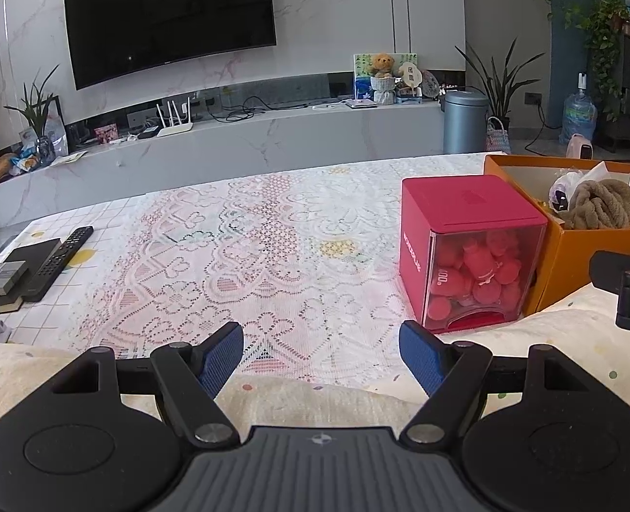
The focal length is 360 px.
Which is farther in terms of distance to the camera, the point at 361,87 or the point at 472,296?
the point at 361,87

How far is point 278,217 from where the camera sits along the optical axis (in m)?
0.600

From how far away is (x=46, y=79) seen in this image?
1.640m

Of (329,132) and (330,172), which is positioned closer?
(330,172)

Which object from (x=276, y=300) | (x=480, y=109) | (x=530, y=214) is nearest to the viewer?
(x=530, y=214)

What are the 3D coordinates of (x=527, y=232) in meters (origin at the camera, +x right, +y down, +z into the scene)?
(0.192, -0.020, 0.286)

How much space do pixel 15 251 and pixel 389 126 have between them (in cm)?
185.7

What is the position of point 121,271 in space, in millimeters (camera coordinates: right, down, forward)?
(-299, 25, 503)

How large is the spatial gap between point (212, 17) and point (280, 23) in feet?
1.313

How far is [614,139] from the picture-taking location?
208.6cm

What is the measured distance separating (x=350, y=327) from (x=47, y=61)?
249.6 centimetres

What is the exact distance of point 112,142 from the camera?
1.917 meters

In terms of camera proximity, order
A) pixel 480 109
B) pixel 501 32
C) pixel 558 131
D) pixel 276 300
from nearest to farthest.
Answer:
pixel 276 300
pixel 480 109
pixel 501 32
pixel 558 131

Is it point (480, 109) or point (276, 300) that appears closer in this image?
point (276, 300)

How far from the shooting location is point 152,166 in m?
1.878

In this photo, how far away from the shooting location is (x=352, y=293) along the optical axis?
1.376ft

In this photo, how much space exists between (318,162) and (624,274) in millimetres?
1962

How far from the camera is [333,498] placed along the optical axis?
49mm

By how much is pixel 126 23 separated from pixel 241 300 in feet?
6.556

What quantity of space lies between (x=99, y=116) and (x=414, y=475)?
8.196ft

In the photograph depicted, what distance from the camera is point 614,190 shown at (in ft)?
1.090

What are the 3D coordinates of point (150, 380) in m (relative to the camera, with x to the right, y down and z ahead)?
(-0.045, 0.035, 0.089)

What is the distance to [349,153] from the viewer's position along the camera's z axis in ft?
6.507
